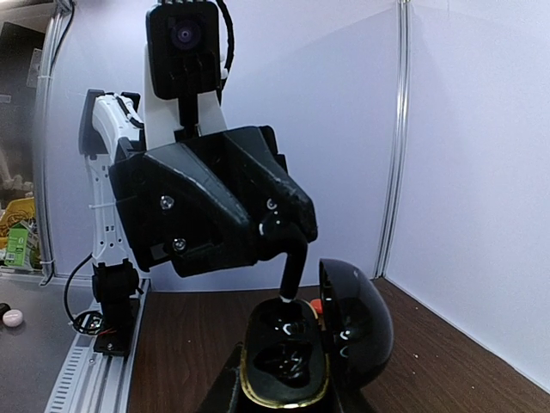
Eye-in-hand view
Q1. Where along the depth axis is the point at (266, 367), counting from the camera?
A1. 0.068 meters.

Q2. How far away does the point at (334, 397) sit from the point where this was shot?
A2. 0.059 meters.

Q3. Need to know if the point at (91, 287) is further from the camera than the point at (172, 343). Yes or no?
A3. Yes.

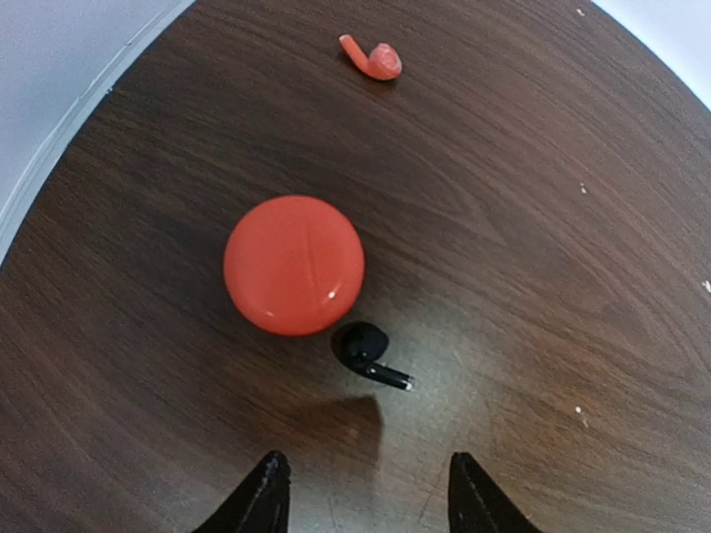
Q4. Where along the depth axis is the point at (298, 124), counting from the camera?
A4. 0.152 meters.

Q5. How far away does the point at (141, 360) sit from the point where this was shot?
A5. 0.129 meters.

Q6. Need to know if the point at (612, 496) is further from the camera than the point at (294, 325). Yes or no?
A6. Yes.

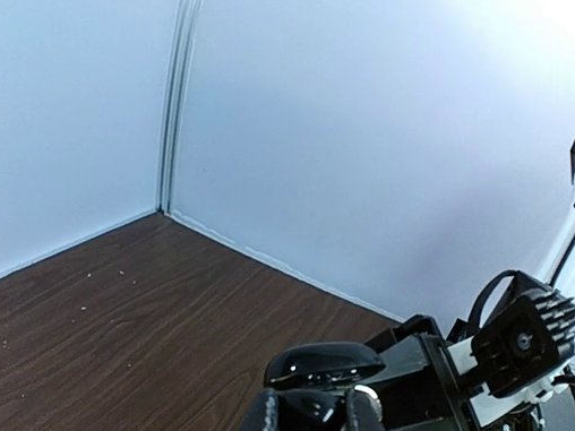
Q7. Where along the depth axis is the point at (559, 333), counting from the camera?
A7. 0.119 meters.

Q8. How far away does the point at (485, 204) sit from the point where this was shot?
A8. 0.578 meters.

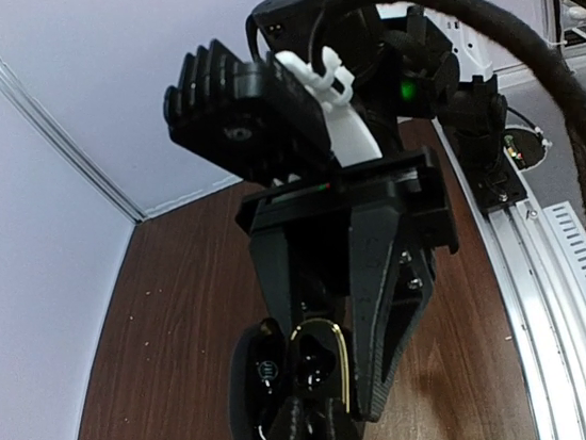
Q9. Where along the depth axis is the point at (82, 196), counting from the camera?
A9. 0.742 meters.

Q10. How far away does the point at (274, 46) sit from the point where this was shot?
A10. 0.171 meters.

